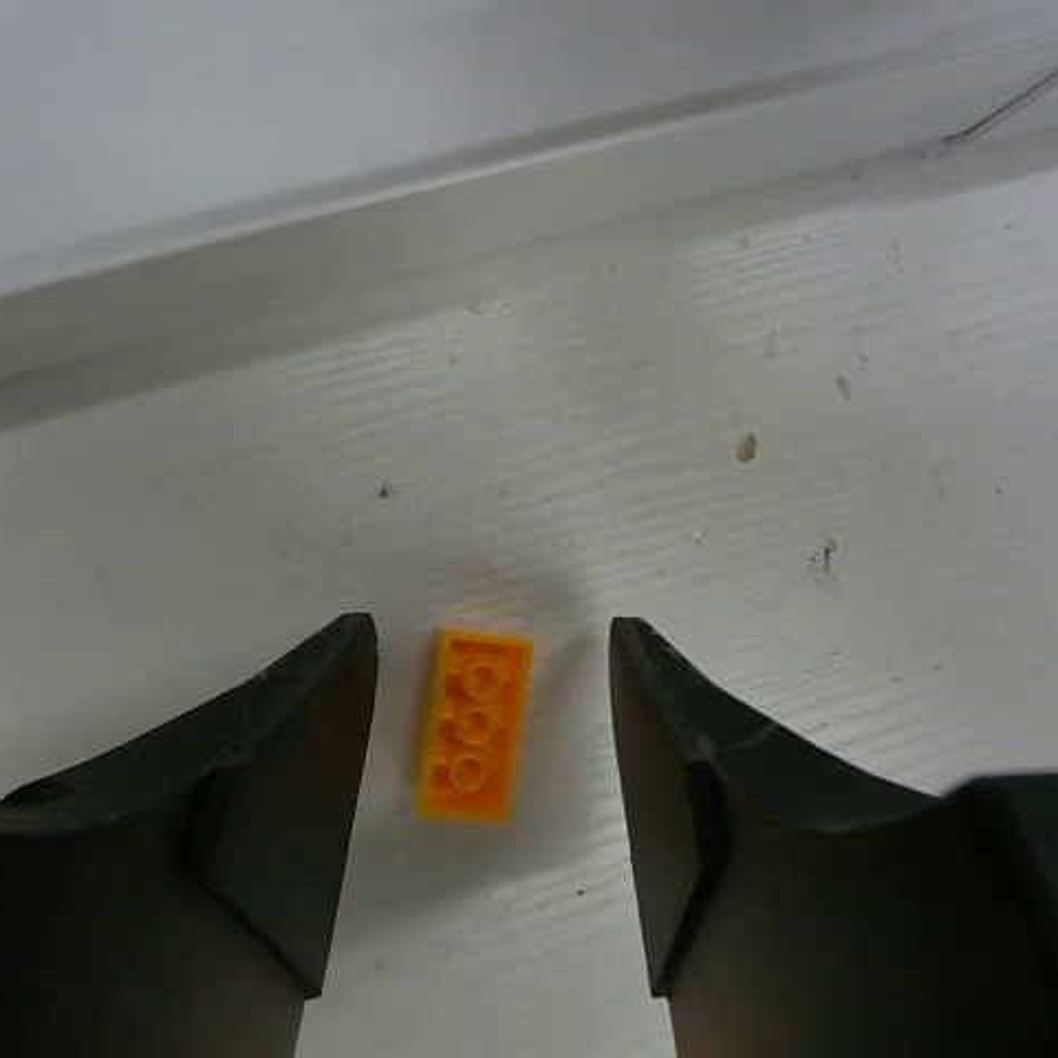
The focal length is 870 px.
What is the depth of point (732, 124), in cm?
13.1
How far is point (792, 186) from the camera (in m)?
0.171
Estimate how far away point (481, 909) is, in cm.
15.7
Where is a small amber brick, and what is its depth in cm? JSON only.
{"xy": [472, 737], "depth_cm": 14.8}
